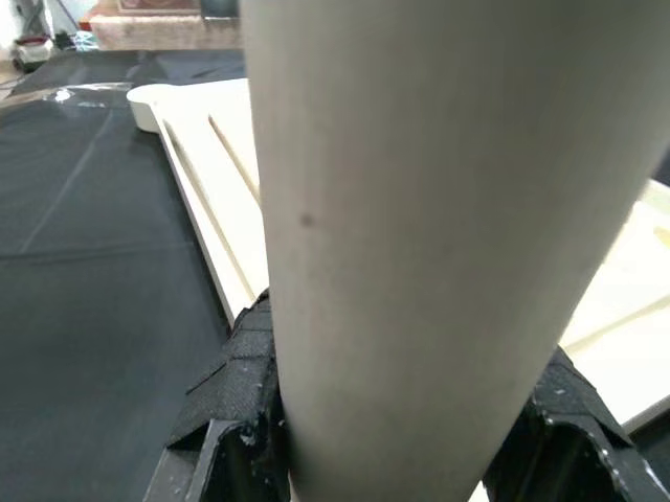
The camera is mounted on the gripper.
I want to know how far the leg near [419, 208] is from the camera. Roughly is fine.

~5cm

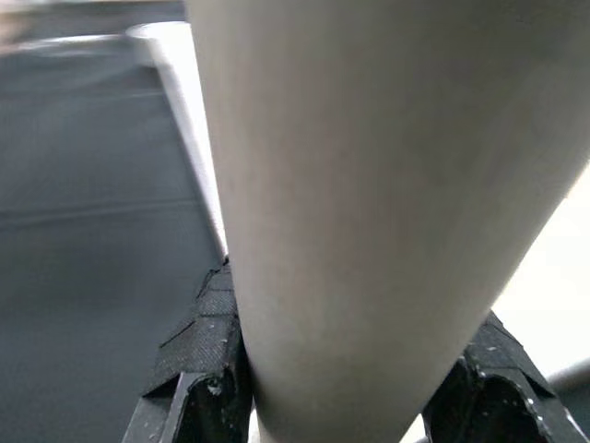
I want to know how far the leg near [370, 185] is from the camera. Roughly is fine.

~5cm

